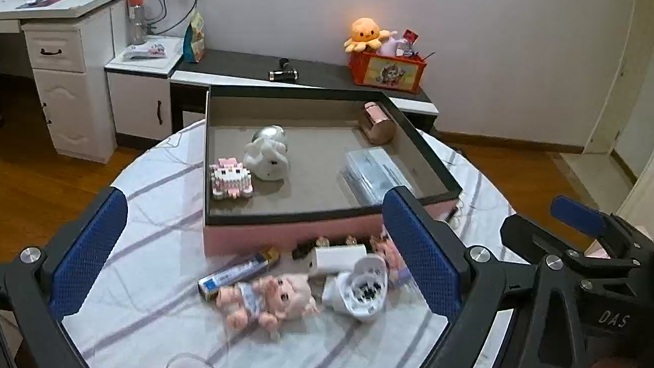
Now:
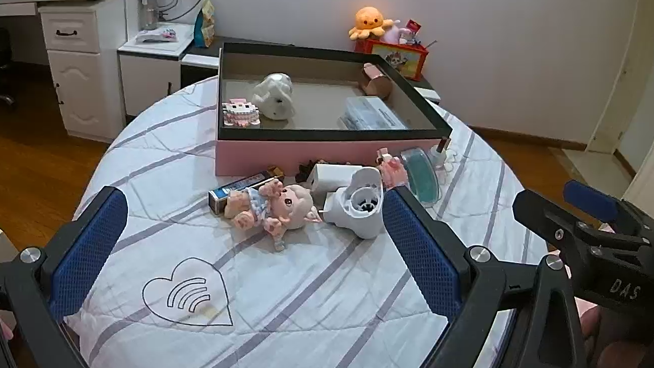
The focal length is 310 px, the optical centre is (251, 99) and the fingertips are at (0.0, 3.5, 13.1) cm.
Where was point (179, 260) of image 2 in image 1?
[172, 356]
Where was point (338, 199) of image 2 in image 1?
[338, 288]
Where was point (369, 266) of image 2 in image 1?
[367, 351]
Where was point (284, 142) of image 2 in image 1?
[279, 225]
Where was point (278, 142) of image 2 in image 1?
[272, 226]
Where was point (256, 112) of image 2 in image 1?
[248, 177]
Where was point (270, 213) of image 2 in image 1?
[265, 309]
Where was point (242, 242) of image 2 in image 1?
[236, 335]
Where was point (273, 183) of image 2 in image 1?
[268, 281]
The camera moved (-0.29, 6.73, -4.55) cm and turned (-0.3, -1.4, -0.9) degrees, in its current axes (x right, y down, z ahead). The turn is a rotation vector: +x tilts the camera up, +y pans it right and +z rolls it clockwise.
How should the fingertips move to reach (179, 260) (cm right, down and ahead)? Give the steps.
Same point in image 1: (172, 356)
Lens distortion: too large to triangulate
Depth by eye ≈ 21.9 cm
Right of the camera ≈ -5.7 cm
Down from the camera ≈ 12.8 cm
From the fingertips = (right, down, depth) - fingertips = (-5.7, 12.8, 21.9) - (0.0, 3.5, 13.1) = (-5.7, 9.3, 8.8) cm
Is that point where the fingertips would close? no
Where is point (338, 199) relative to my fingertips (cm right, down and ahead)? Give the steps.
Same point in image 1: (338, 288)
Lens distortion: too large to triangulate
Depth by eye ≈ 25.8 cm
Right of the camera ≈ 7.7 cm
Down from the camera ≈ 8.9 cm
From the fingertips = (right, down, depth) - fingertips = (7.7, 8.9, 25.8) - (0.0, 3.5, 13.1) = (7.7, 5.4, 12.7) cm
Is that point where the fingertips would close? no
